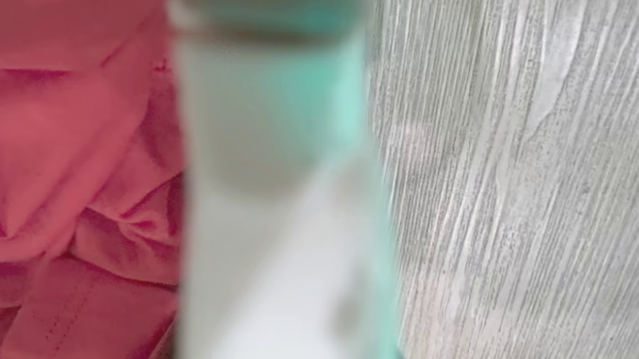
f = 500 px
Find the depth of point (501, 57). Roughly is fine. Around 23 centimetres.
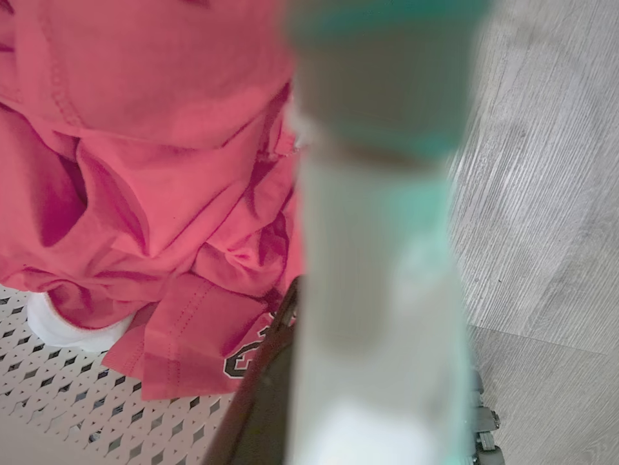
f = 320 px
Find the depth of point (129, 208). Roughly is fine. Around 14 centimetres.
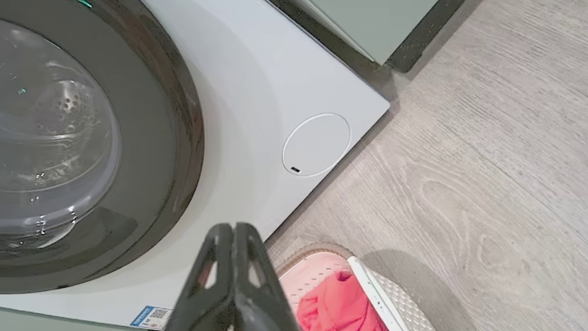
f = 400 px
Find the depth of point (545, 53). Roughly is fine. Around 55 centimetres.
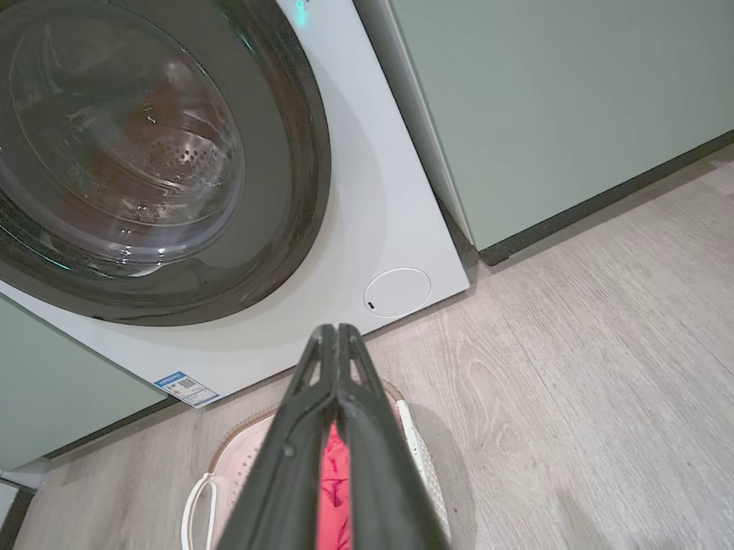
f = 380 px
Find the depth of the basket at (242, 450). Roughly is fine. Around 52 centimetres.
